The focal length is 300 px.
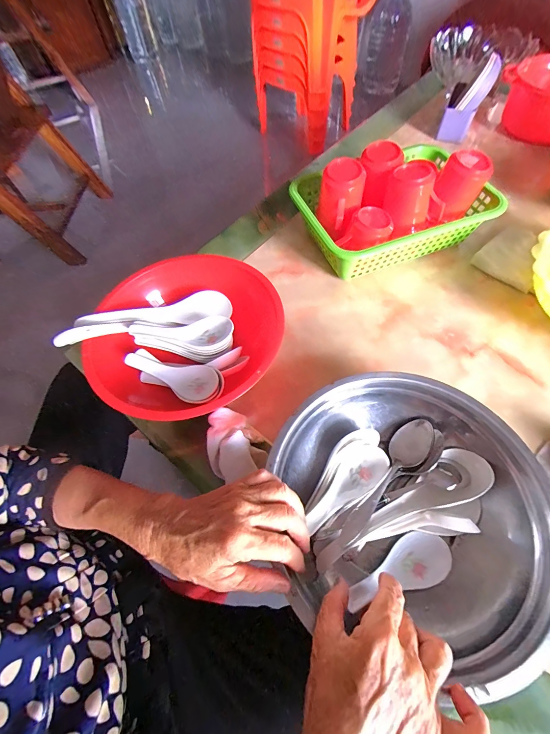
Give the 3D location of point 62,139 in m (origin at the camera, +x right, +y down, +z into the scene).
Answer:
(-1.038, -1.107, 1.447)

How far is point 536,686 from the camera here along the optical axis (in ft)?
0.851

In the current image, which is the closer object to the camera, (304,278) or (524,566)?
(524,566)

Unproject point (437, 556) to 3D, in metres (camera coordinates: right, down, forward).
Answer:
(0.164, 0.191, 0.300)

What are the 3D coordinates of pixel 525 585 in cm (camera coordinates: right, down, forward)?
(21.6, 18.8, 25.6)

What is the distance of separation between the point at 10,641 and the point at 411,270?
617 mm

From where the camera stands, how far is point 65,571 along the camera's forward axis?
0.912 feet

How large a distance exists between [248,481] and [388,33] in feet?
8.974

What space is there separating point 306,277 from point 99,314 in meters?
0.324

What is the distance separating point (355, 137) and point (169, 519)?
922 mm

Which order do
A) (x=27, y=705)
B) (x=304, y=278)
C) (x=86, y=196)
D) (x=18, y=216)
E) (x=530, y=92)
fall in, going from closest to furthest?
1. (x=27, y=705)
2. (x=304, y=278)
3. (x=530, y=92)
4. (x=18, y=216)
5. (x=86, y=196)

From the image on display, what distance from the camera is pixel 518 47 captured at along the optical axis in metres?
0.742

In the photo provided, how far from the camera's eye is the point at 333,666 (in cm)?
19.5

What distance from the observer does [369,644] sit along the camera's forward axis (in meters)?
0.194

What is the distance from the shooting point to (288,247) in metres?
0.547

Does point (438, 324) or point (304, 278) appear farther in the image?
point (304, 278)

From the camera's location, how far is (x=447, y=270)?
512 mm

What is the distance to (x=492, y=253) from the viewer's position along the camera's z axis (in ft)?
1.630

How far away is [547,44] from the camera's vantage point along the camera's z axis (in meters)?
0.959

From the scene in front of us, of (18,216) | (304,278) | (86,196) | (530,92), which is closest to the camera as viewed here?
(304,278)

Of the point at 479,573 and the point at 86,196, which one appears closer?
the point at 479,573

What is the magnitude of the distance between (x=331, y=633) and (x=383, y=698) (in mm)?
44

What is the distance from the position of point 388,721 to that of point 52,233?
5.042 feet
